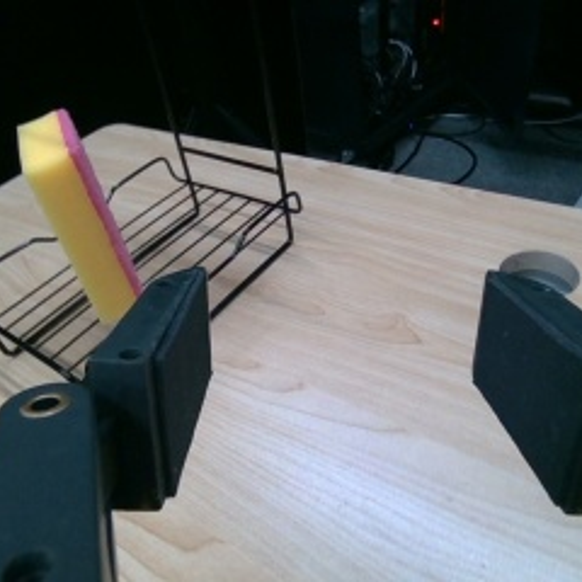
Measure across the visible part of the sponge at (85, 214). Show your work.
Physical size ≈ 3.0 cm
Opposite edges: (53, 229), (106, 206)
Size in pixels = √((106 - 53)² + (229 - 206)²) = 58 px
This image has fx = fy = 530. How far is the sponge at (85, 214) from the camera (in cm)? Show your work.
Distance = focal length × physical size / size in pixels = 530 × 3.0 / 58 = 27.4 cm
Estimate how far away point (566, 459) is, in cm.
7.4
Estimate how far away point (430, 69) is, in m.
1.794
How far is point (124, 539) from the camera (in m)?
0.258
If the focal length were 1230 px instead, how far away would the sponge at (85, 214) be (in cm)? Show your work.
Distance = focal length × physical size / size in pixels = 1230 × 3.0 / 58 = 63.6 cm
